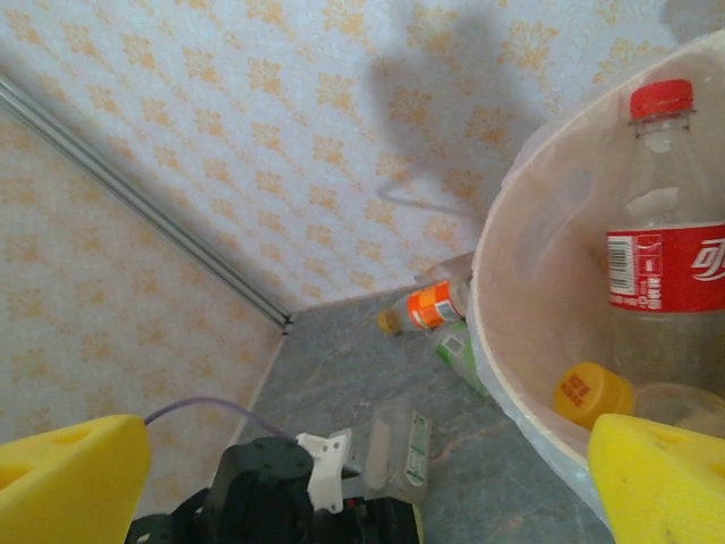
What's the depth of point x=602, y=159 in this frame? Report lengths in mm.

about 279mm

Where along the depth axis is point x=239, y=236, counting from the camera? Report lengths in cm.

about 85.6cm

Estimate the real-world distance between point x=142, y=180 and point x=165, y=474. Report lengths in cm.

about 54.2cm

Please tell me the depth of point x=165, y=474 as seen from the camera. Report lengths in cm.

about 80.0cm

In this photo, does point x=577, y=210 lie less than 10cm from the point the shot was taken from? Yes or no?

no

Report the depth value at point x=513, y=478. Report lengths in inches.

about 18.0in

